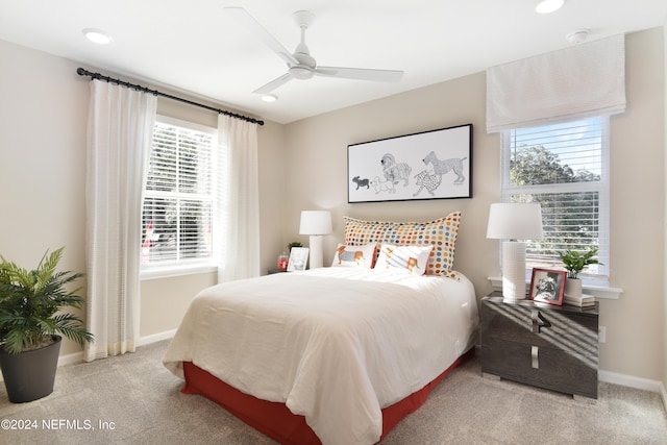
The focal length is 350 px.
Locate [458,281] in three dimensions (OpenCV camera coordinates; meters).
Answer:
(1.01, 0.48, 2.85)

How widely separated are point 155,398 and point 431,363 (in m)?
1.80

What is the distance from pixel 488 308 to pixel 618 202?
1.19m

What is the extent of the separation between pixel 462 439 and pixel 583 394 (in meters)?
0.98

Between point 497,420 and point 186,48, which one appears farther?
point 186,48

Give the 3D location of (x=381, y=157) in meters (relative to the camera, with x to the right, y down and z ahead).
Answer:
(0.51, -0.69, 3.74)

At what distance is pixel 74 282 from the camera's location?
2984 mm

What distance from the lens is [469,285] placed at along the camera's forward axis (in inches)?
117

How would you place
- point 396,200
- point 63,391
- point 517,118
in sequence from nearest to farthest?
1. point 63,391
2. point 517,118
3. point 396,200

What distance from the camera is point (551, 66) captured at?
108 inches

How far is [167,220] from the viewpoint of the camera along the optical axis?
3594 mm

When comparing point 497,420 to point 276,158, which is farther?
point 276,158

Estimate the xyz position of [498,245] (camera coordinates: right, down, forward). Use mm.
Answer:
(1416, 197, 3025)

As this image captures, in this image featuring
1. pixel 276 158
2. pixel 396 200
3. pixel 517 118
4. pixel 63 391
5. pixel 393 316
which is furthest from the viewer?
pixel 276 158

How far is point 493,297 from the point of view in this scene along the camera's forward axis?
2650 millimetres

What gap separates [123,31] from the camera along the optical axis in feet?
8.16

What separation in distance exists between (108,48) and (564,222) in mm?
3769

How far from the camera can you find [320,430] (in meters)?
1.59

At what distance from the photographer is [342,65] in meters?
3.02

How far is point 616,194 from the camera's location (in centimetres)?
252

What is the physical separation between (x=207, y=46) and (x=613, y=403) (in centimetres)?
371

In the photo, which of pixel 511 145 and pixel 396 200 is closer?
pixel 511 145

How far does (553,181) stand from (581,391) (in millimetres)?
1506
